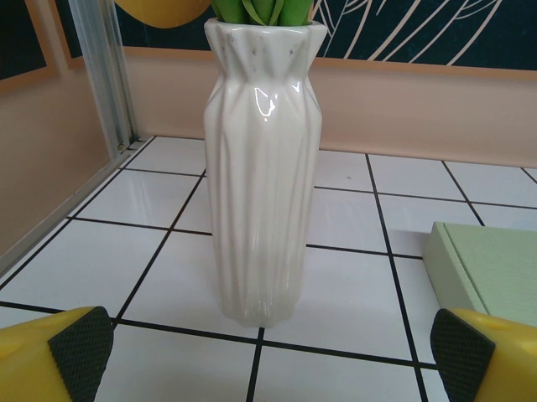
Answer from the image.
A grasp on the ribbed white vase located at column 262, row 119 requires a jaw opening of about 2.1 in.
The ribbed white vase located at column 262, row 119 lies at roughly 5.6 in from the camera.
